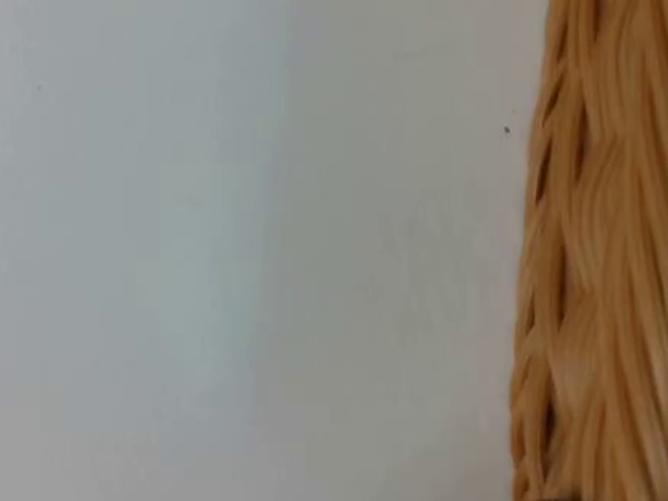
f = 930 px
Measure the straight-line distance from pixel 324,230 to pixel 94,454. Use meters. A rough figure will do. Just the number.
0.05
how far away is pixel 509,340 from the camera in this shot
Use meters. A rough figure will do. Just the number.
0.16
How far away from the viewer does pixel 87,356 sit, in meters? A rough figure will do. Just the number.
0.15
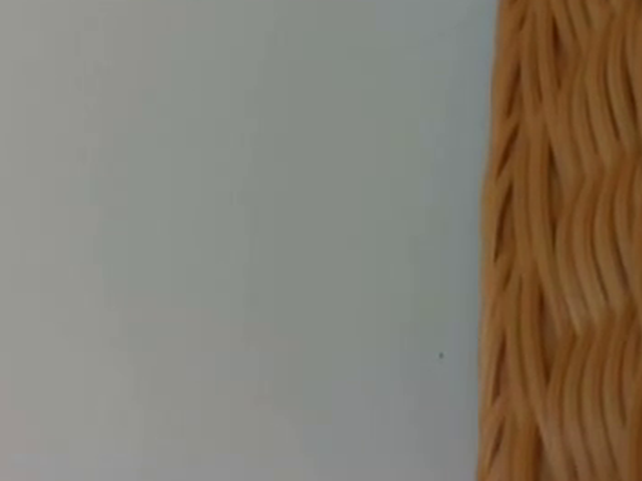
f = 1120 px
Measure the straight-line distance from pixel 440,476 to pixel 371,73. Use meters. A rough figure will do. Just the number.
0.11
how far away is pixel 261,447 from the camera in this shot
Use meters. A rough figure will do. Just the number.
0.28
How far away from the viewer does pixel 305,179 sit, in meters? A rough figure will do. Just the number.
0.30
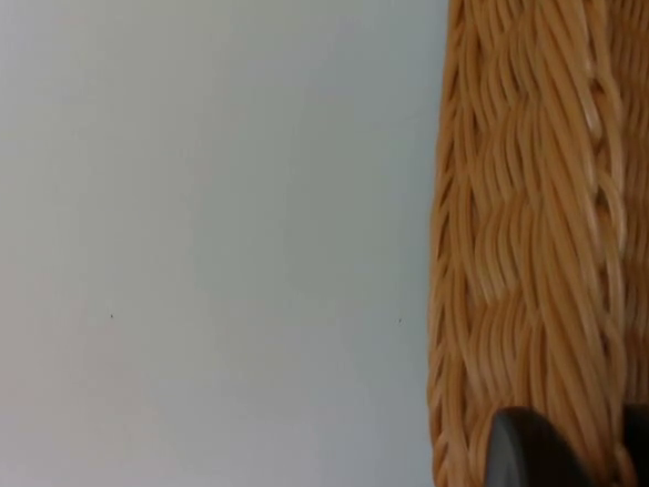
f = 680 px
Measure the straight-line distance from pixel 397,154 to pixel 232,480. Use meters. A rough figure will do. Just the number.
0.17
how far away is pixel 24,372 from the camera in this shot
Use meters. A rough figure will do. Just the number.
0.22
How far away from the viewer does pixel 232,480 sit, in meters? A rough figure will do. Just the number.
0.25
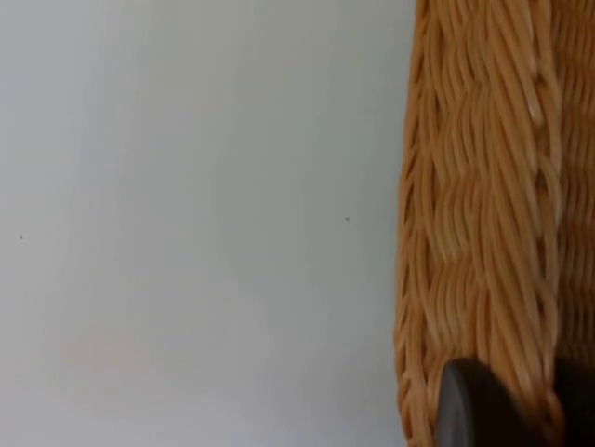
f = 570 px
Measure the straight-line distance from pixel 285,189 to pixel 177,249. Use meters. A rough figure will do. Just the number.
0.05
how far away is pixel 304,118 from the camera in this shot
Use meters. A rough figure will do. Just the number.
0.24
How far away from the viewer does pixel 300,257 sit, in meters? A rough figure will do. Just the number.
0.23
